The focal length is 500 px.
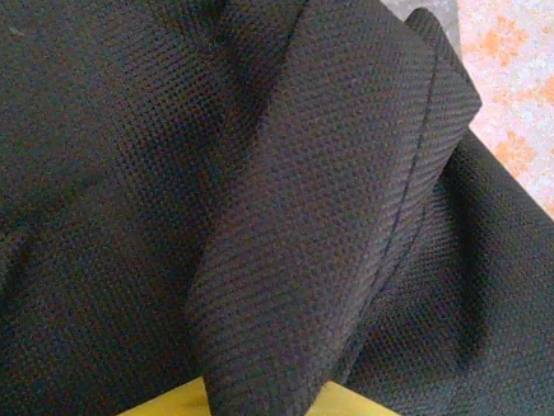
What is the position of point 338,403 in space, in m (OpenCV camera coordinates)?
(0.009, 0.029, 0.076)

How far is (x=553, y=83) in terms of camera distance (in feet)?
1.979

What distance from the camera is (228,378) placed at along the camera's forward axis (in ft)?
0.214

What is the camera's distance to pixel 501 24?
0.629 m

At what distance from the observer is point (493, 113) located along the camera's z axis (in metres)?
0.655

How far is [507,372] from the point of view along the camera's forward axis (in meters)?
0.098

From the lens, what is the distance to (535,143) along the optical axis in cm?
62.9

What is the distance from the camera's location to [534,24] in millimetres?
604

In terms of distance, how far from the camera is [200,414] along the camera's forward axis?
0.073 m

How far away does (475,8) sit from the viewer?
2.113ft
